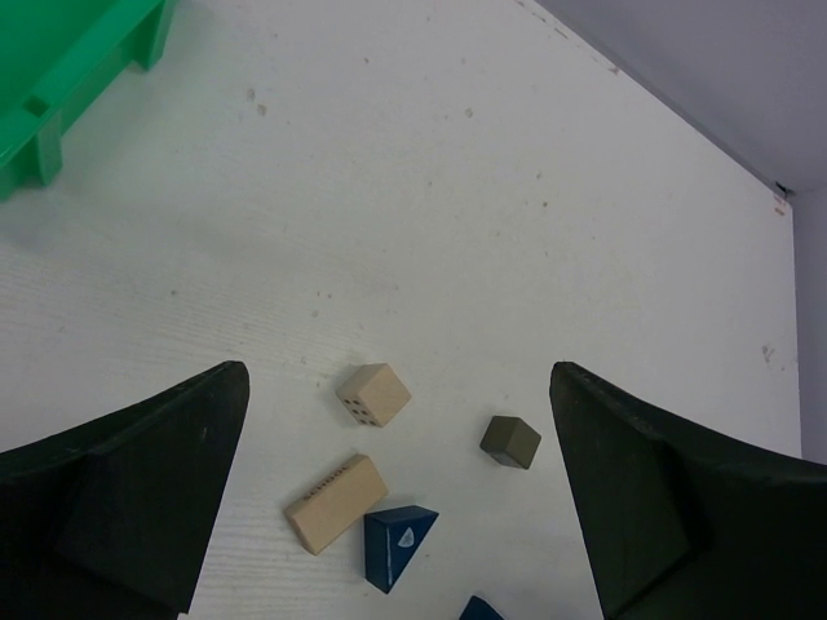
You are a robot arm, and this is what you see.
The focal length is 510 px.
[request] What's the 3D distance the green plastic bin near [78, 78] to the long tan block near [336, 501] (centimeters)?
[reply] 25.0 centimeters
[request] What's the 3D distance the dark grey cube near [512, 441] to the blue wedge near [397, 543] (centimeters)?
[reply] 11.3 centimeters
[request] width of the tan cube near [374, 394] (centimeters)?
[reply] 3.8 centimeters
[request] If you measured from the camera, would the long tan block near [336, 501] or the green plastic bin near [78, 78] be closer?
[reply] The green plastic bin
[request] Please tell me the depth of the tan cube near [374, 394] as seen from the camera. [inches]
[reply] 12.3 inches
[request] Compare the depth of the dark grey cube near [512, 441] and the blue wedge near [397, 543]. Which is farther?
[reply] The dark grey cube
